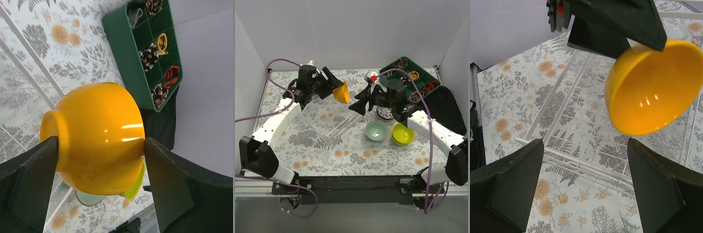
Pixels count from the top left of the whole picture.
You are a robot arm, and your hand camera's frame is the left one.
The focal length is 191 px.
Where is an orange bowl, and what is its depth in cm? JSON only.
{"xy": [99, 137], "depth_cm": 13.6}
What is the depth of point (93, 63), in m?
0.475
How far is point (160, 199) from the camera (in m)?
0.103
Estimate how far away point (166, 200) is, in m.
0.094
